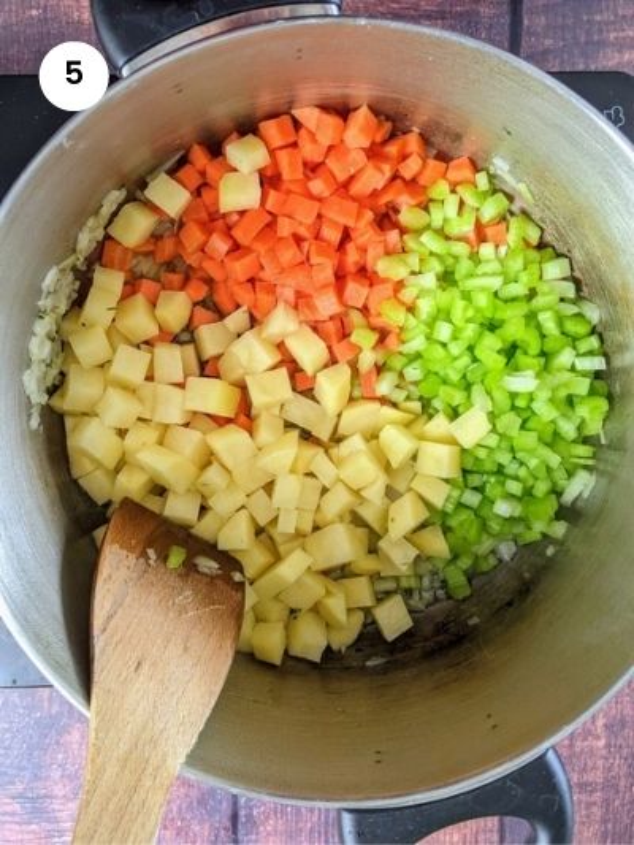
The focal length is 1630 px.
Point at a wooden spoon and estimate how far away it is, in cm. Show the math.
Location: (151, 668)
Endpoints: (119, 842), (176, 528)
Span in the image = sqrt((176 - 119)^2 + (842 - 528)^2) = 319 px
Physical span ≈ 12.4 cm
Depth = focal length * physical span / span in the image = 1630 * 12.4 / 319 = 63.4 cm
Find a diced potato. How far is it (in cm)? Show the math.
Location: (336, 546)
Endpoints: (308, 552), (368, 536)
Span in the image = sqrt((368 - 308)^2 + (552 - 536)^2) = 62 px
Physical span ≈ 2.7 cm
Depth = focal length * physical span / span in the image = 1630 * 2.7 / 62 = 71.0 cm
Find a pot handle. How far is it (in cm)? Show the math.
Location: (490, 799)
Endpoints: (341, 831), (571, 793)
Span in the image = sqrt((571 - 341)^2 + (831 - 793)^2) = 233 px
Physical span ≈ 9.3 cm
Depth = focal length * physical span / span in the image = 1630 * 9.3 / 233 = 65.1 cm
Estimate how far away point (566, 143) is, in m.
0.66
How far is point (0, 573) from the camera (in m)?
0.62
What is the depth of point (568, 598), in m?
0.70
